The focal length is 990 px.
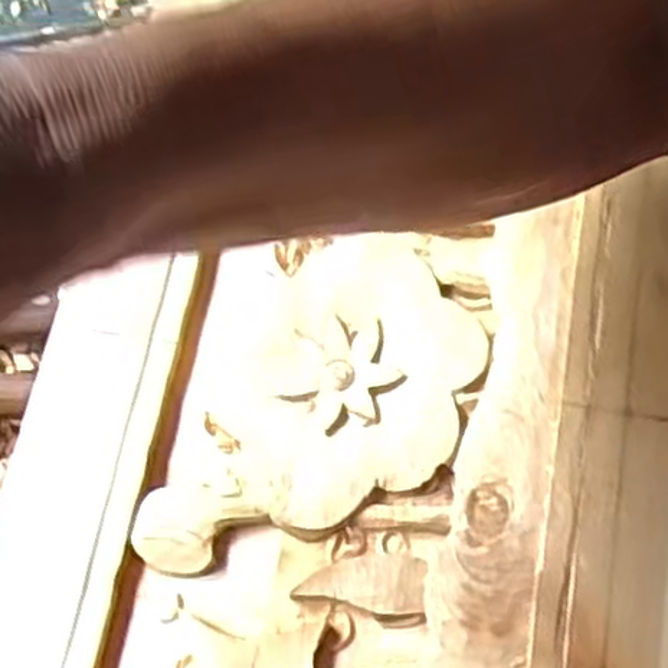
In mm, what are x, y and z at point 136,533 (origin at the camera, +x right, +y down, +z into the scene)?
(-72, 73, 355)

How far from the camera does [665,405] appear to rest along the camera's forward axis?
1.220ft

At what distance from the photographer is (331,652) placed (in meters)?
0.340

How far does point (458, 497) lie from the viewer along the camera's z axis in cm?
35.8

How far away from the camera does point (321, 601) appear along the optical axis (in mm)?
345

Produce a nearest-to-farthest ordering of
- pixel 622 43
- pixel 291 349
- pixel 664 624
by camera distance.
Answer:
pixel 622 43, pixel 664 624, pixel 291 349

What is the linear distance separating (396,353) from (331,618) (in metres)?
0.104

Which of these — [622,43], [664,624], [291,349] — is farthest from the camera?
[291,349]

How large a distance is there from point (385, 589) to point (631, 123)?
0.562 ft

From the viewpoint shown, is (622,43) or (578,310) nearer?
(622,43)

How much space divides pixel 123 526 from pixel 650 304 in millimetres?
219

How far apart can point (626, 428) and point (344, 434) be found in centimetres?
10.4

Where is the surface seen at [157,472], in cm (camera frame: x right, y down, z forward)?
(-6.6, 5.2, 36.6)

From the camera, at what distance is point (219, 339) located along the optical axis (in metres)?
0.389

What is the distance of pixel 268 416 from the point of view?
374 millimetres

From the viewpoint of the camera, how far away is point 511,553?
0.348 m

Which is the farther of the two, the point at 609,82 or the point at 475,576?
the point at 475,576

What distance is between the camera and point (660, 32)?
0.291 metres

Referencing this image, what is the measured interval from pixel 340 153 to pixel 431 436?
165mm

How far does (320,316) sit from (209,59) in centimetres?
20.9

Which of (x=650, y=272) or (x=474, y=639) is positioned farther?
(x=650, y=272)

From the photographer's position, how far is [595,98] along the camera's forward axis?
29.0 cm

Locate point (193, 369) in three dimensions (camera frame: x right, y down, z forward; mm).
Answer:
(-54, 14, 381)
